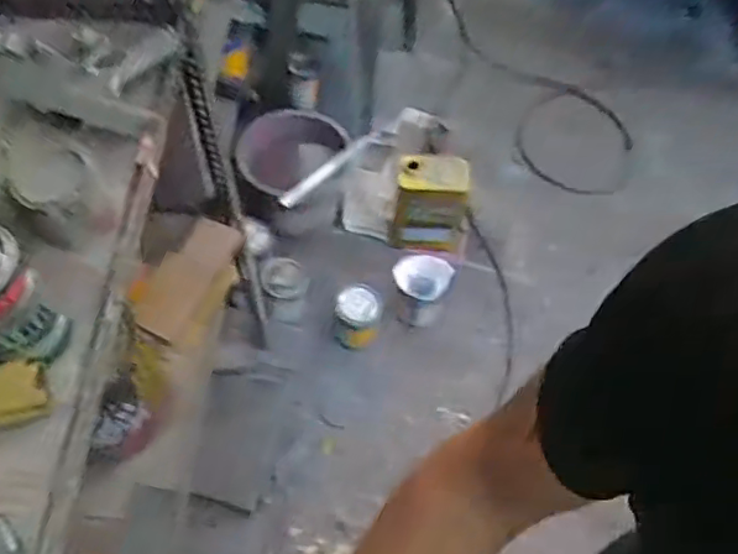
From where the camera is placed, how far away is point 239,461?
1373mm

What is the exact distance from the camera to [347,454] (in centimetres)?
144.4

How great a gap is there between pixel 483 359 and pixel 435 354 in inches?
4.33

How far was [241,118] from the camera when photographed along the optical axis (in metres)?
1.618

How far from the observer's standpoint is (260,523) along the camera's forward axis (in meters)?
1.352

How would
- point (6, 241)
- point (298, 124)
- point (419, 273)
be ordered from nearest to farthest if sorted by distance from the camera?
1. point (6, 241)
2. point (419, 273)
3. point (298, 124)

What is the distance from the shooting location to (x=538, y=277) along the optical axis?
1.687 meters

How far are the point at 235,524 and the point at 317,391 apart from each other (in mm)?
306

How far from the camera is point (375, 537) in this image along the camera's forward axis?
1.701 ft

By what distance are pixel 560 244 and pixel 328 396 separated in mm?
694

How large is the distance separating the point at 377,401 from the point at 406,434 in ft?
0.304

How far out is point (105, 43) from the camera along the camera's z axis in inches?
30.79

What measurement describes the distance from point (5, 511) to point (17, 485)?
0.021 metres

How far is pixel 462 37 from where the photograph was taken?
1961mm

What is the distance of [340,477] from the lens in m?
1.421

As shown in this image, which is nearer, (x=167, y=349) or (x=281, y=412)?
(x=167, y=349)

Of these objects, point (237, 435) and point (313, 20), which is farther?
point (313, 20)

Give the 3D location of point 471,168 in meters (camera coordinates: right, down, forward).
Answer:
(0.228, -0.241, 1.549)

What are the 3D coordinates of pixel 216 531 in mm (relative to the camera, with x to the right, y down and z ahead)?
(-288, 482, 1319)

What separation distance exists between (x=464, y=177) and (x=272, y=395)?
624 mm

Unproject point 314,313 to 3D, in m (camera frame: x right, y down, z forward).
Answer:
(-0.123, 0.083, 1.577)

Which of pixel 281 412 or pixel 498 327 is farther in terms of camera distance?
pixel 498 327

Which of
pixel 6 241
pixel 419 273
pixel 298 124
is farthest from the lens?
pixel 298 124
